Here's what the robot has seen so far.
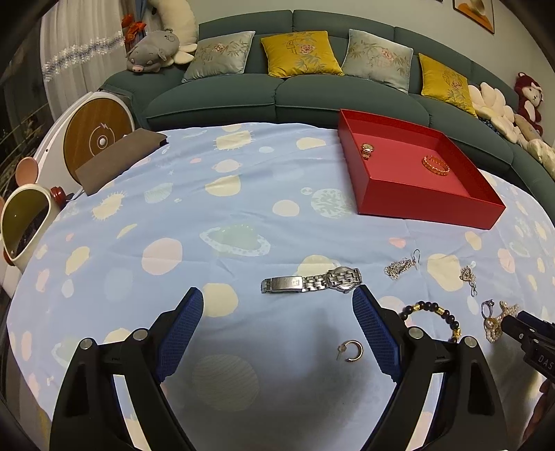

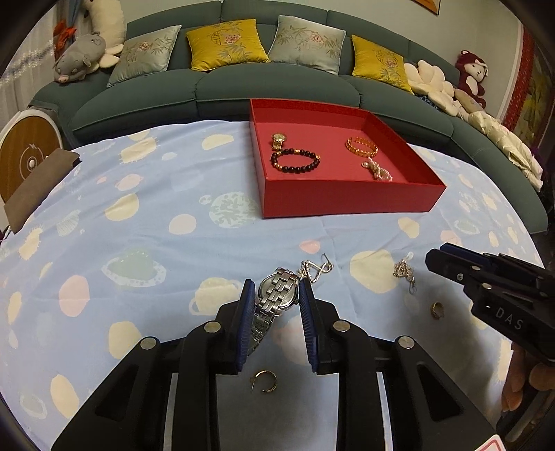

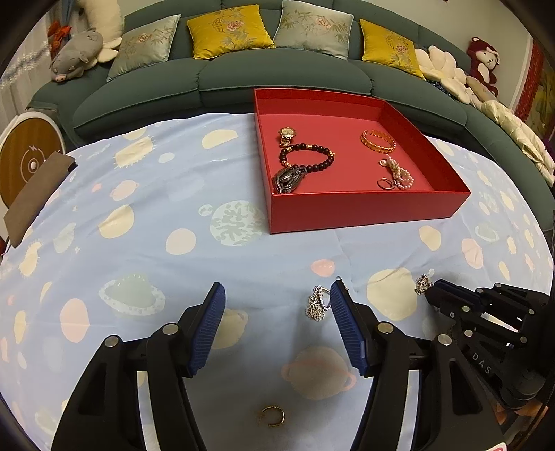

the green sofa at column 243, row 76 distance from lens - 25.2in.
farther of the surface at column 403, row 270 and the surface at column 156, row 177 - The surface at column 156, row 177.
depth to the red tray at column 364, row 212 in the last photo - 7.1in.
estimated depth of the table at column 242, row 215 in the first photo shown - 9.1in.
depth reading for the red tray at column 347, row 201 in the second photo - 8.4in.
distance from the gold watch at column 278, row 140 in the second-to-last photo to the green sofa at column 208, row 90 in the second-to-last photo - 25.6in.
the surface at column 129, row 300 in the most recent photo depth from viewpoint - 5.6in.
